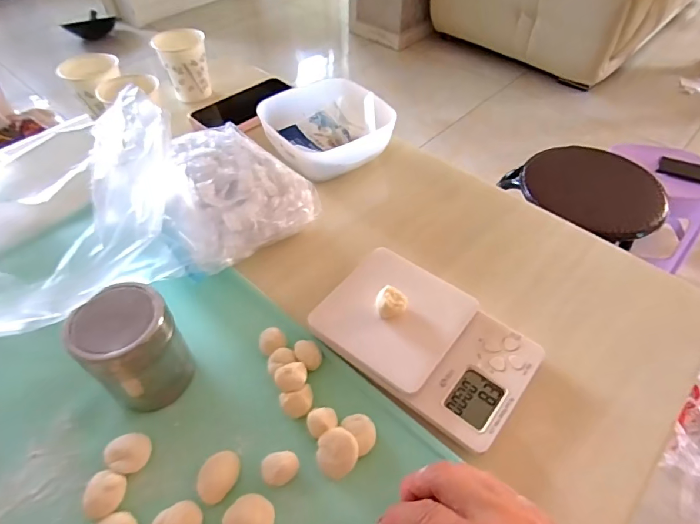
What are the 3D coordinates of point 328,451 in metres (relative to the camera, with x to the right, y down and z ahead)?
(-0.016, 0.139, 0.325)

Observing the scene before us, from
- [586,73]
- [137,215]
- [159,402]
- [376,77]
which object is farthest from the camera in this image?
[376,77]

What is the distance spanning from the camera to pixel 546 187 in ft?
3.420

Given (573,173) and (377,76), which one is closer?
(573,173)

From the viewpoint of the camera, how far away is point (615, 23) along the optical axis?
2088 mm

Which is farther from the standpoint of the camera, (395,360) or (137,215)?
(395,360)

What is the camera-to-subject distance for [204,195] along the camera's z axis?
1.411 feet

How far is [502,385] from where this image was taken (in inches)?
14.17

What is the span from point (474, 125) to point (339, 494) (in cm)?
220.8

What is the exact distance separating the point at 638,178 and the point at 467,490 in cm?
97.5

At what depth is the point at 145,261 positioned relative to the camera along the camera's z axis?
0.411 meters

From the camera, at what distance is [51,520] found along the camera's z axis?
0.311 meters

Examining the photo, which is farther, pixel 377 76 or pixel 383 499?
pixel 377 76

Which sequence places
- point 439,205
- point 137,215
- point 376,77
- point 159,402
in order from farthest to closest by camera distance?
point 376,77, point 439,205, point 159,402, point 137,215

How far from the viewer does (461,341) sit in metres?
0.382

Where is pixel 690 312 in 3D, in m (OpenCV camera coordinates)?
(0.324, 0.048, 0.420)

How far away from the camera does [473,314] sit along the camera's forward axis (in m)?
0.400

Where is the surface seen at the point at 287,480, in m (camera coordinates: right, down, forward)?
(-0.045, 0.157, 0.318)

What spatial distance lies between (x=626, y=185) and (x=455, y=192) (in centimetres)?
65.0

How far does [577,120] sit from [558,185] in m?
1.335

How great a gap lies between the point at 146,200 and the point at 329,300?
170mm

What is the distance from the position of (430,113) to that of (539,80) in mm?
1039

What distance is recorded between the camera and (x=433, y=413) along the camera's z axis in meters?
0.347
